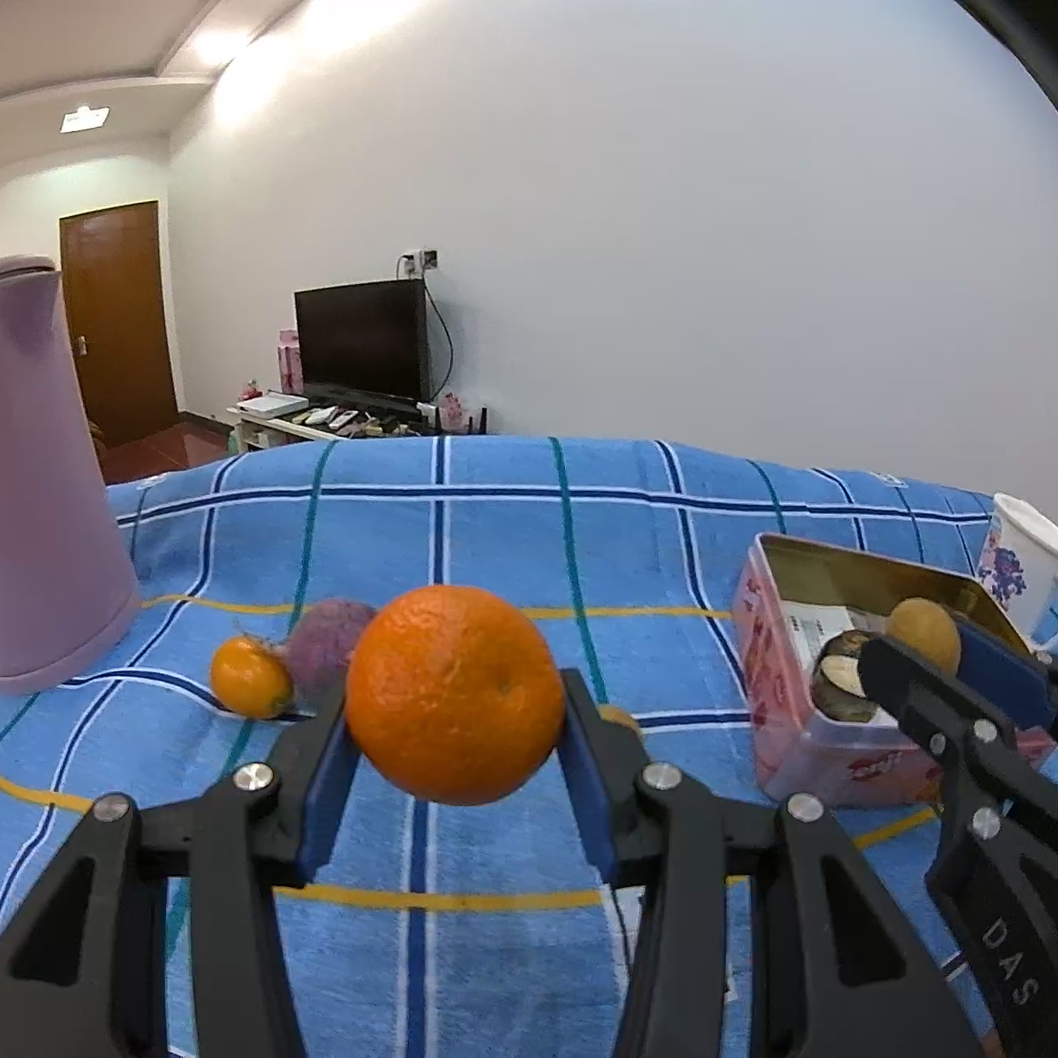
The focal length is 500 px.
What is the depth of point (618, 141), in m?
0.97
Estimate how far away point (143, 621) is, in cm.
26.1
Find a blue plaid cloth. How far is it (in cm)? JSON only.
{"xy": [452, 931], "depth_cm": 12.4}
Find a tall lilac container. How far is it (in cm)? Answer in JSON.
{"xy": [54, 534], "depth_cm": 19.9}
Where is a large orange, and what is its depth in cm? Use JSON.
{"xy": [452, 681], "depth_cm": 8.6}
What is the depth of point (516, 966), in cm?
11.2
